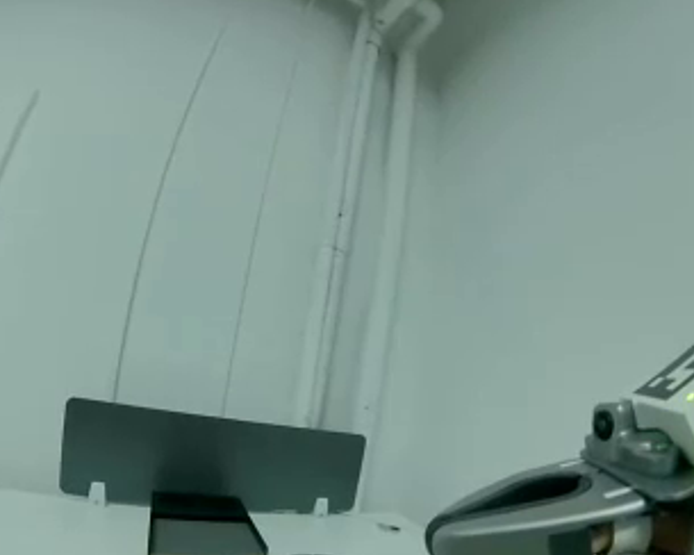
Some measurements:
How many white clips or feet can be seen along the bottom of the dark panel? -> Two clips
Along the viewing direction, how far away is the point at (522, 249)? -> 1.030 metres
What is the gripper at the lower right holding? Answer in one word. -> Nothing
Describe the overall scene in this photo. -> A tilted view shows the corner of a plain, pale room with white pipes running up the wall. Below is a white surface with a dark grey panel standing on it and a dark rectangular object in front of the panel. Part of a grey mechanical gripper is visible at the lower right.
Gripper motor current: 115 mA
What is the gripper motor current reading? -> 115 mA
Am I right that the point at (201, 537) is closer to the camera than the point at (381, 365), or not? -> yep
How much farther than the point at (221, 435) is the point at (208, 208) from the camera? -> 0.271 metres
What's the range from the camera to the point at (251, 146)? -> 1.127 metres
